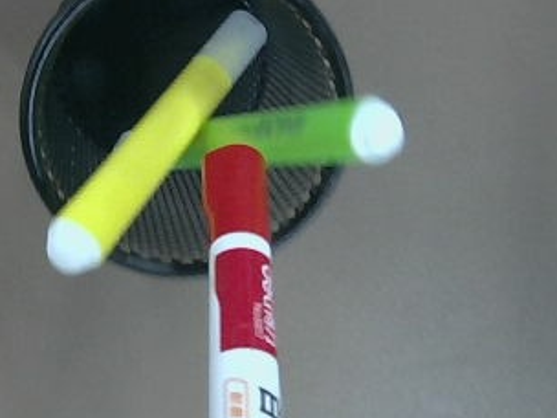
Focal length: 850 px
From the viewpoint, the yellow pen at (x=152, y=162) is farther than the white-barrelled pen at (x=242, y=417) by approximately 4.9 cm.
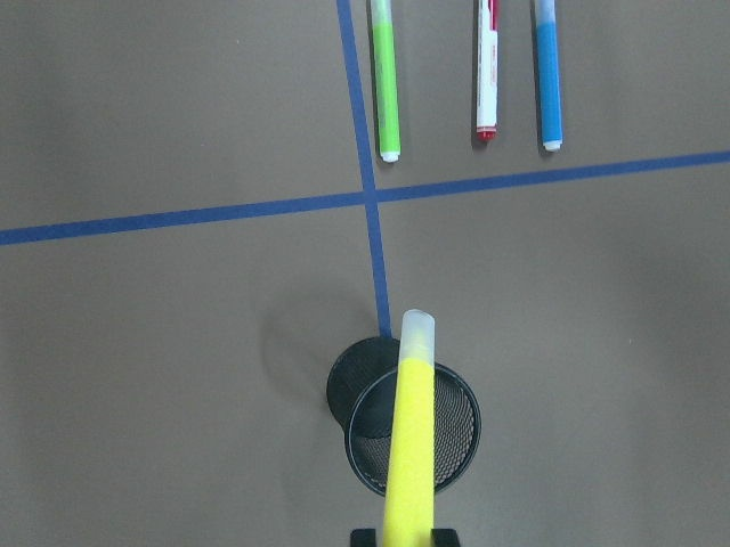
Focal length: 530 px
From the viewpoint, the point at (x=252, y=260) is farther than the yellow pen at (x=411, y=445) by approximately 21.2 cm.
